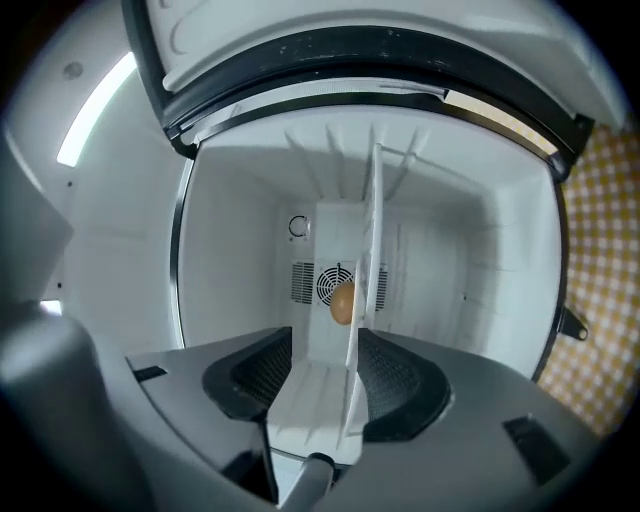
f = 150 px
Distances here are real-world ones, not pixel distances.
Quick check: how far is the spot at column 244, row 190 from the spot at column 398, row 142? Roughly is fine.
Around 21 cm, point to point.
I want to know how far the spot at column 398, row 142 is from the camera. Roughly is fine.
The camera is 12 cm from the spot at column 398, row 142.
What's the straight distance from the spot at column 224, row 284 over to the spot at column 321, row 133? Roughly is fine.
It's about 22 cm.
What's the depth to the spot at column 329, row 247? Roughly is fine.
Its depth is about 30 cm.
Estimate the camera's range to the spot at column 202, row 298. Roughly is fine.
That's 15 cm.
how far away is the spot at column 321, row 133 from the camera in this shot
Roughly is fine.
The depth is 12 cm.
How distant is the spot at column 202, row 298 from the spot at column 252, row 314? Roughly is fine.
Just about 10 cm.
